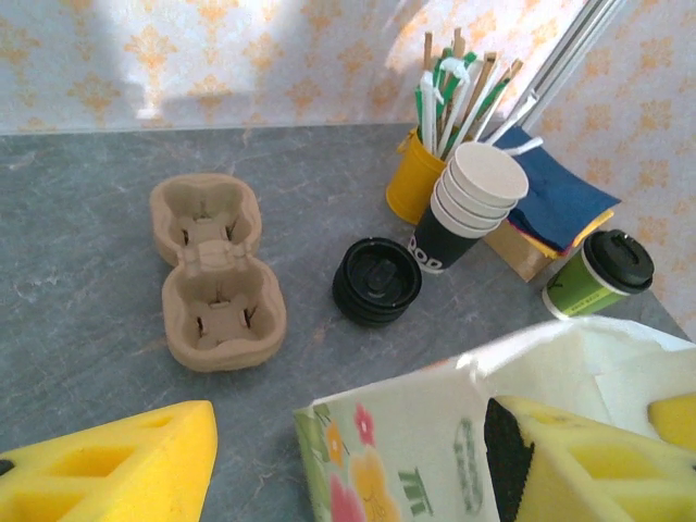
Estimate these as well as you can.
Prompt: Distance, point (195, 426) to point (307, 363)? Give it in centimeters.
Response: 37.5 centimeters

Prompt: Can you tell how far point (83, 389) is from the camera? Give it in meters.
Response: 0.378 meters

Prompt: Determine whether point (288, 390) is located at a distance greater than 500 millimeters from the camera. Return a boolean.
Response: false

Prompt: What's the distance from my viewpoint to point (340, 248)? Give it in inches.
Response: 21.7 inches

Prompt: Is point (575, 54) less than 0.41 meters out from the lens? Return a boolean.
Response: false

